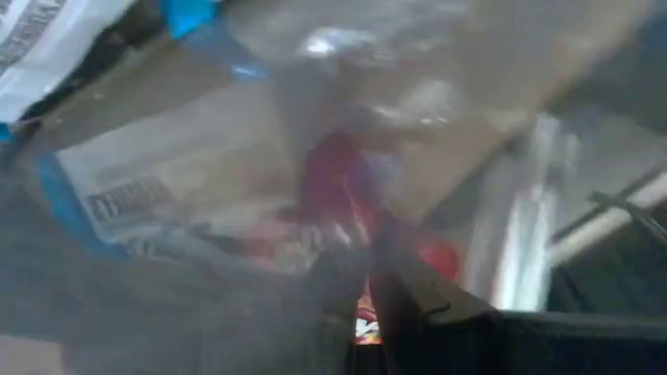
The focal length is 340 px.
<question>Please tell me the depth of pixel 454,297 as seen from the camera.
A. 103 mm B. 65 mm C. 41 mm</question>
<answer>B</answer>
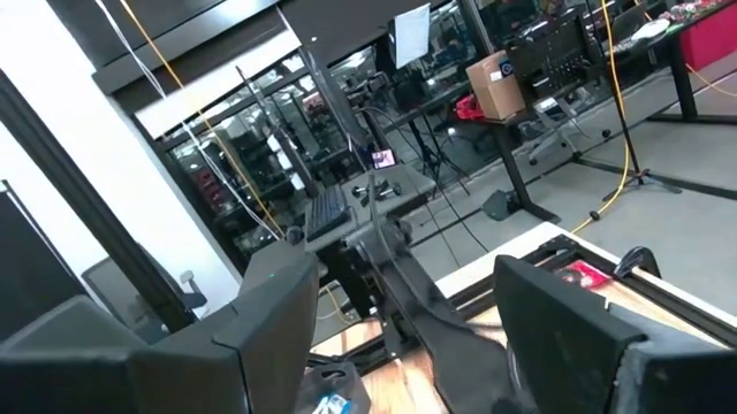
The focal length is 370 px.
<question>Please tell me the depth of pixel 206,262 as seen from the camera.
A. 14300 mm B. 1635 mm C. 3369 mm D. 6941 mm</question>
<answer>C</answer>
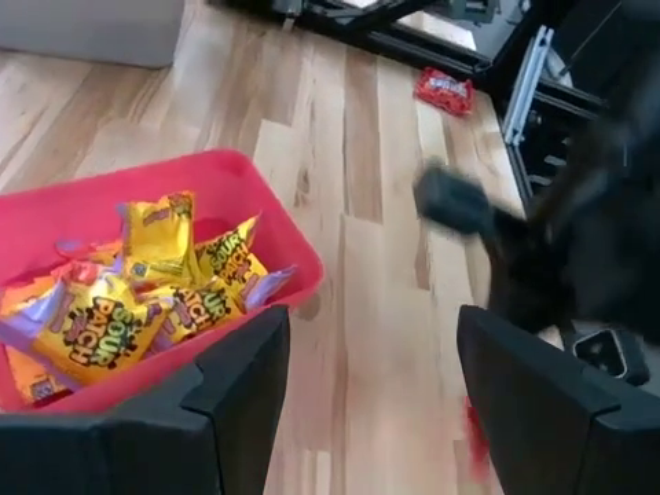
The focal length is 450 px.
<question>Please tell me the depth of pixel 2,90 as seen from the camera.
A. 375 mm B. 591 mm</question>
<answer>A</answer>
